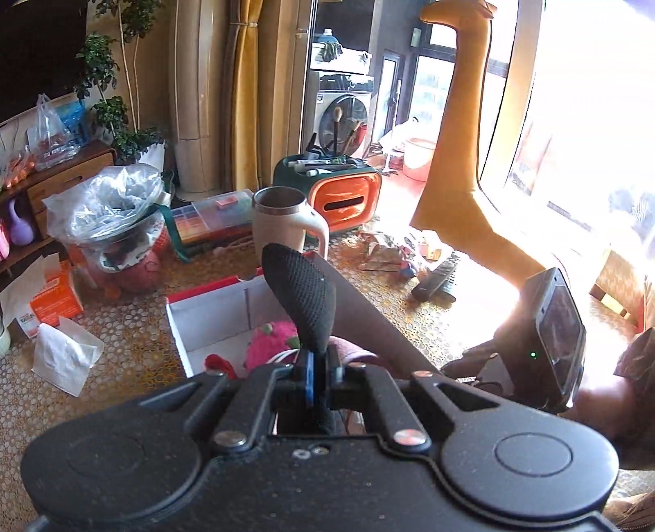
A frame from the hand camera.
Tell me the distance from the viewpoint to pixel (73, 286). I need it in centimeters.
Somewhere near 37.1 cm.
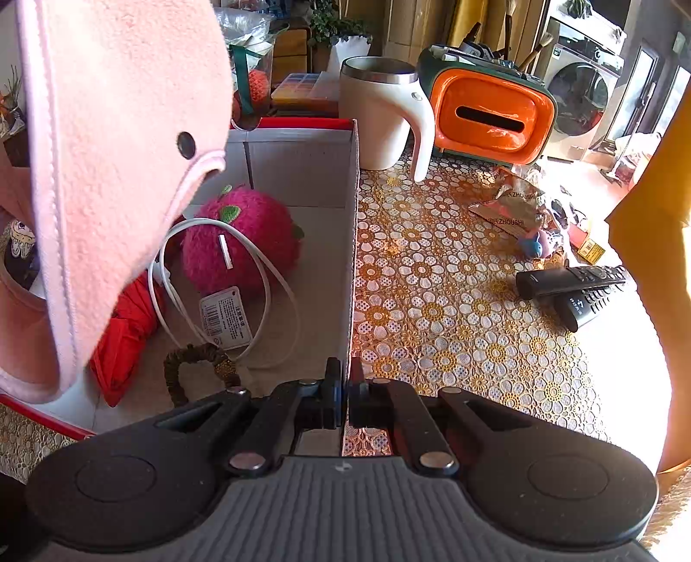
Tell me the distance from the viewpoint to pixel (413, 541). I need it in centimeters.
Somewhere near 3.6 cm.
